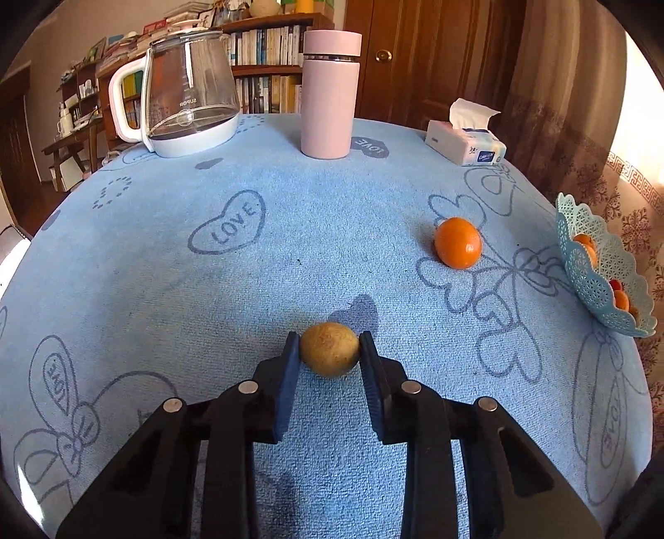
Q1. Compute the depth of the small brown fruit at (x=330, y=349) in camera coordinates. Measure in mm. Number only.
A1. 107

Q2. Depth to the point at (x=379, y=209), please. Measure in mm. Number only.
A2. 221

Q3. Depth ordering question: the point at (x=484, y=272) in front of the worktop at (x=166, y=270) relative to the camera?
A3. no

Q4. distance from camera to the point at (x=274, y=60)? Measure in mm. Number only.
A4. 823

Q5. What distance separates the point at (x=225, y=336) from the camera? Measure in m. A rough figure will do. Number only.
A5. 0.13

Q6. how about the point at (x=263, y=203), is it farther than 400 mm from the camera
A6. no

